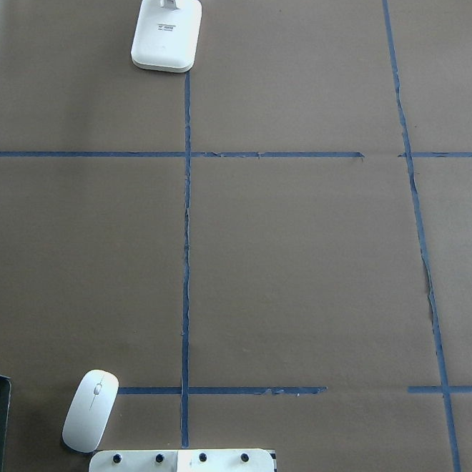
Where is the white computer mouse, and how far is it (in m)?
(95, 395), 0.732 m
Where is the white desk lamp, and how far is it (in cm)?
(165, 38), 96.3 cm
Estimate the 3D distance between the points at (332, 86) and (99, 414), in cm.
70.1
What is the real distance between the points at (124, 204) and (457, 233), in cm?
57.1
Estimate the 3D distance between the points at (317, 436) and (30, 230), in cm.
56.0
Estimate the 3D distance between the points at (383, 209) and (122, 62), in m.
0.557
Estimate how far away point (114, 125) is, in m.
0.922
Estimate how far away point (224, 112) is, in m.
0.931
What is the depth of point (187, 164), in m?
0.890
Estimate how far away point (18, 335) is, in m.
0.786
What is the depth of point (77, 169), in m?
0.888
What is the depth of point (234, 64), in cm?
97.3
